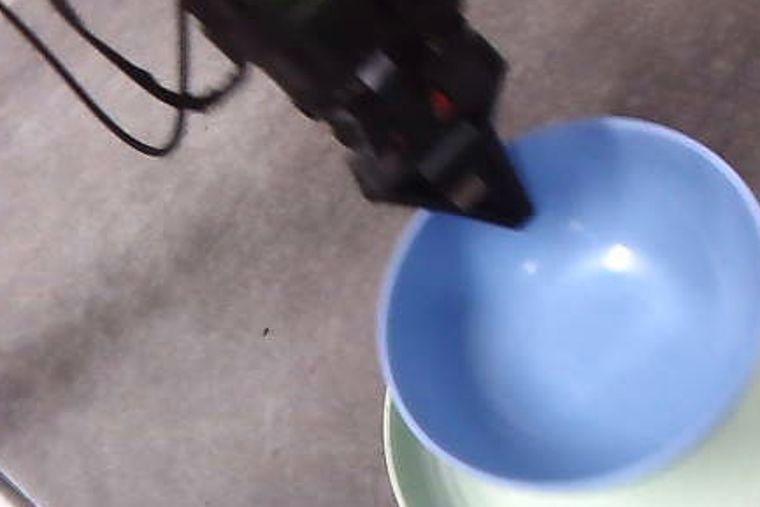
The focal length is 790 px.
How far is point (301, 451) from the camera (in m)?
0.40
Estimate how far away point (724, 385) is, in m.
0.27
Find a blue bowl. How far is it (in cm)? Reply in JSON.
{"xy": [564, 353], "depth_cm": 32.8}
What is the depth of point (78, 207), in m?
0.55
